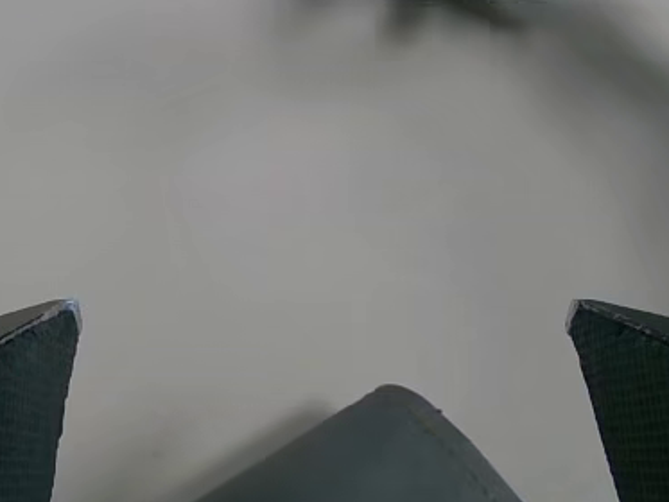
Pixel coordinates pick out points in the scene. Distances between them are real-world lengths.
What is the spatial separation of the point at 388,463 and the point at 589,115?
19.5 cm

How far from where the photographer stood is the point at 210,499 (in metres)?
0.151

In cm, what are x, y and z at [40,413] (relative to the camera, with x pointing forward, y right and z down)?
(8.4, -3.6, 2.0)

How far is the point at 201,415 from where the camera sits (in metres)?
0.182

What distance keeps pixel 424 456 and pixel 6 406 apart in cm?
10.6

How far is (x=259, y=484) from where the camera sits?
0.153m

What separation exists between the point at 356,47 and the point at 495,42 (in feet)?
0.212

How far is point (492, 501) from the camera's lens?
0.155 m

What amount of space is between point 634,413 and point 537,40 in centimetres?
26.2

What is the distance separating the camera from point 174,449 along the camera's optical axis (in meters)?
0.175

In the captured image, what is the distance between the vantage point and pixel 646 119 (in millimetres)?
304

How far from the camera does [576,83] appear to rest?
30.8 centimetres

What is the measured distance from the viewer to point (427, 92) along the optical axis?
0.933ft

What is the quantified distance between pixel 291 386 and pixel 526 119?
155mm

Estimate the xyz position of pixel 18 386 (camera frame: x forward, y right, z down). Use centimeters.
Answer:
(7.8, -3.6, 1.6)

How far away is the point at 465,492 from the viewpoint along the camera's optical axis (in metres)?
0.155

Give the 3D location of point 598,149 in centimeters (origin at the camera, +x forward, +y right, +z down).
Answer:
(28.6, 10.1, -3.9)

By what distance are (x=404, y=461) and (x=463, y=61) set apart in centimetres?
19.4
